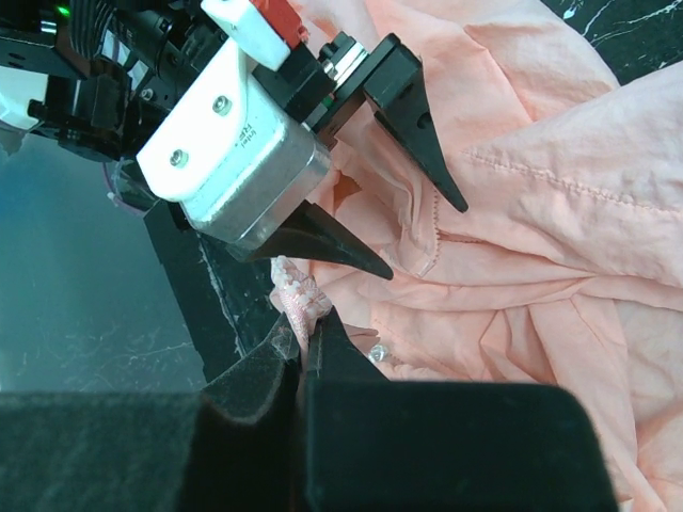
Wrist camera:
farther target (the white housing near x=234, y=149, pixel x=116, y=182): Pixel x=116, y=182.
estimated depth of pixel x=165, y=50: 0.199 m.
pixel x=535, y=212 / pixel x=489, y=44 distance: 0.114 m.
